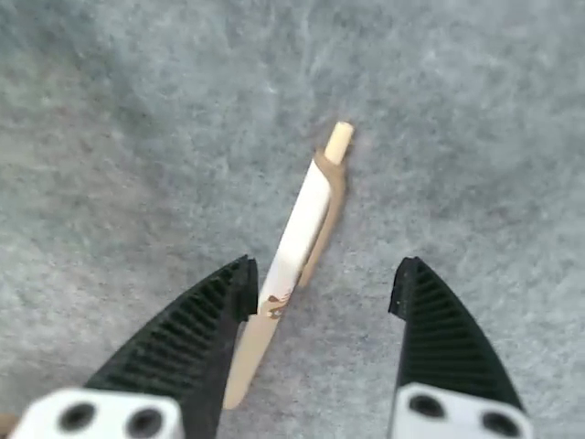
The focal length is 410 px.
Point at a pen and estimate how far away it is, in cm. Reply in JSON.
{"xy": [320, 200], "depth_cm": 13.5}
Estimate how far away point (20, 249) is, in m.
0.15
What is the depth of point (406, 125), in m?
0.12
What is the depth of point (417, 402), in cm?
7.5
